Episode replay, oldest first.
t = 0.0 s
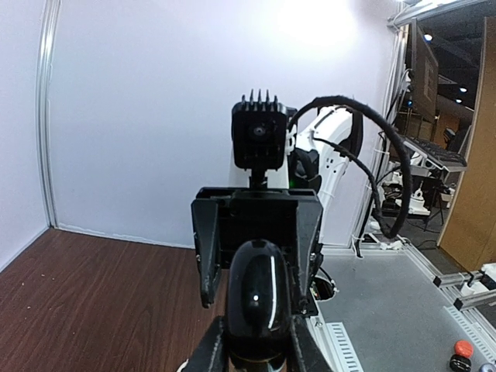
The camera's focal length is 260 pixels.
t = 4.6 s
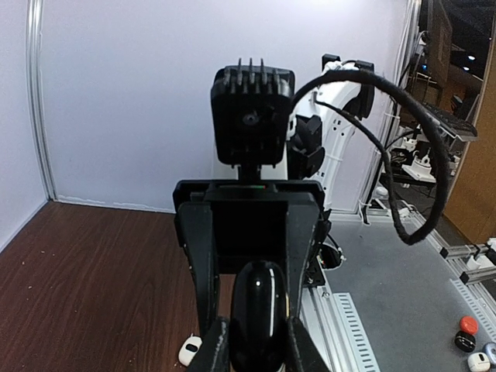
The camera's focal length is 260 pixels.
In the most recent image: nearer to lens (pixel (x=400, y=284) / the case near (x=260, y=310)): The case near (x=260, y=310)
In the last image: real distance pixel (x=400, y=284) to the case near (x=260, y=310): 587 millimeters
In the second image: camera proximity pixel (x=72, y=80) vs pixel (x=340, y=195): Pixel (x=72, y=80)
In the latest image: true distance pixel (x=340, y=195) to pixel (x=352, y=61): 458 millimeters
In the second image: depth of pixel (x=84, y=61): 533 millimeters
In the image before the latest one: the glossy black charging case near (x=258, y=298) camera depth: 75 millimeters
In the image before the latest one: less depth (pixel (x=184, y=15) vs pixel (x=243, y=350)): Pixel (x=243, y=350)
